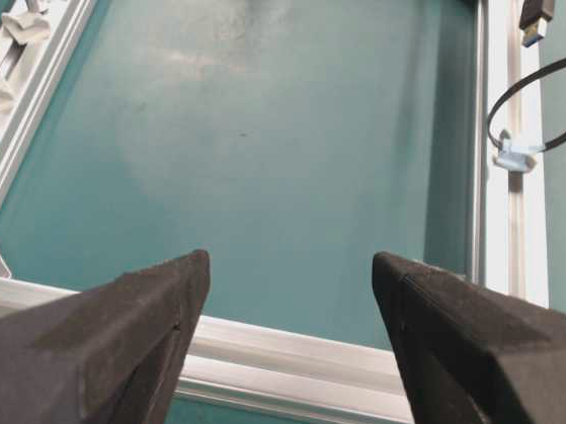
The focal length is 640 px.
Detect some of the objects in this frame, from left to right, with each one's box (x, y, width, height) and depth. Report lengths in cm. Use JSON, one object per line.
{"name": "white cable clip", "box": [1, 0, 50, 46], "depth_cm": 35.0}
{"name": "white cable clip", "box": [494, 131, 52, 42], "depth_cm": 32.4}

